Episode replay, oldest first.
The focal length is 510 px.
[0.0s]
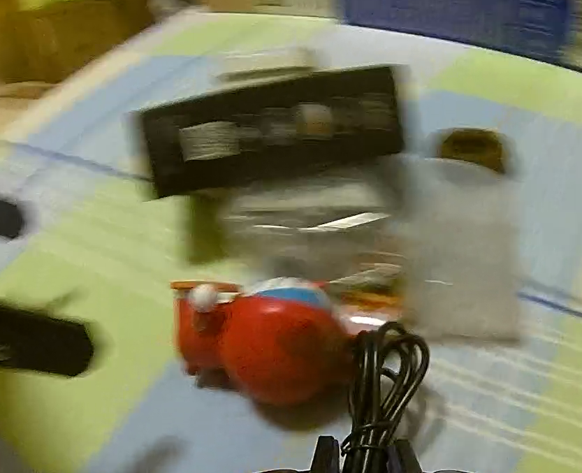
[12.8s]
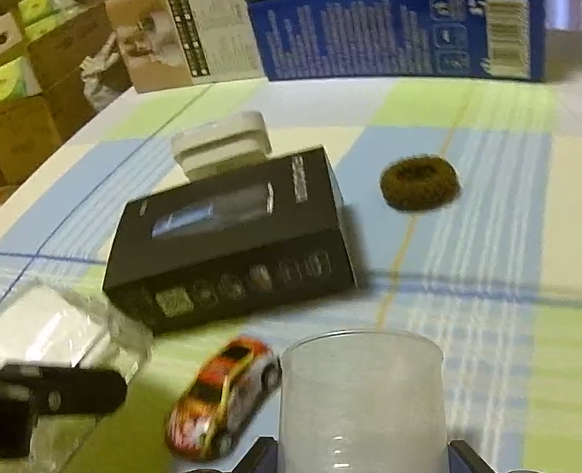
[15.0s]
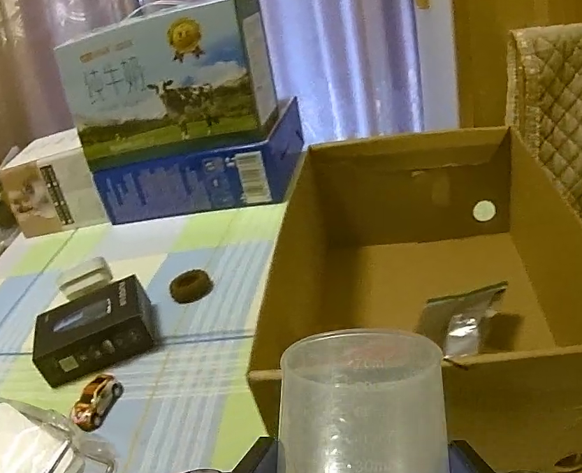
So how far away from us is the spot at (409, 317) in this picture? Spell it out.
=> Nineteen inches.
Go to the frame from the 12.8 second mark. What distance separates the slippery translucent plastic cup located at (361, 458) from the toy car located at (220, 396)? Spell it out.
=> Four inches.
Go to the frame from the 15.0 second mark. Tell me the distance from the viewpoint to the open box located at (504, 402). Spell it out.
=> Ten inches.
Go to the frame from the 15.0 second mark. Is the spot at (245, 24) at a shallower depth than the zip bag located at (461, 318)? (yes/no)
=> No.
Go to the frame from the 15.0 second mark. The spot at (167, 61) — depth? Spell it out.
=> Twenty-six inches.
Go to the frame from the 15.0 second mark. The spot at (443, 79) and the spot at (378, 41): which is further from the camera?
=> The spot at (378, 41).
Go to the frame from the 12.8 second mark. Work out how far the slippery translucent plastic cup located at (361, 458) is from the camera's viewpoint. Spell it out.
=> Five inches.
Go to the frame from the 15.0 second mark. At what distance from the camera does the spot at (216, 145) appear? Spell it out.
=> Twenty-eight inches.
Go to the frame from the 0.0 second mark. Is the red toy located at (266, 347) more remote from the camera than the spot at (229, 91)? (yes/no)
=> No.
